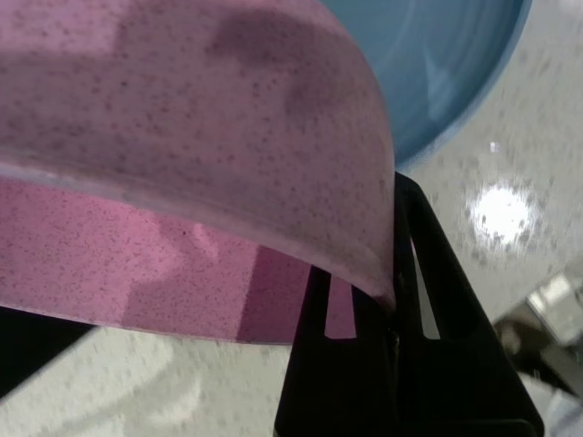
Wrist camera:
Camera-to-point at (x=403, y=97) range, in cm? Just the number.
19.0
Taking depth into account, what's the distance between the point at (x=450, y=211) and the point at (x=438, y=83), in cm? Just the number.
5.2
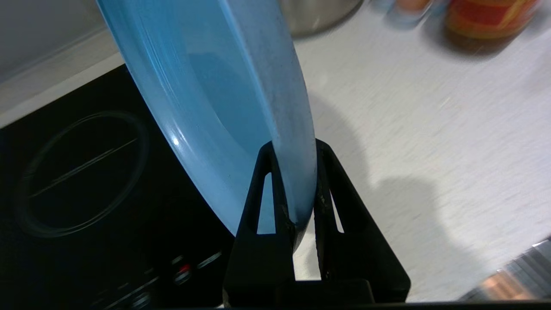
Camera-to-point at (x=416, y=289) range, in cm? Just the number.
23.8
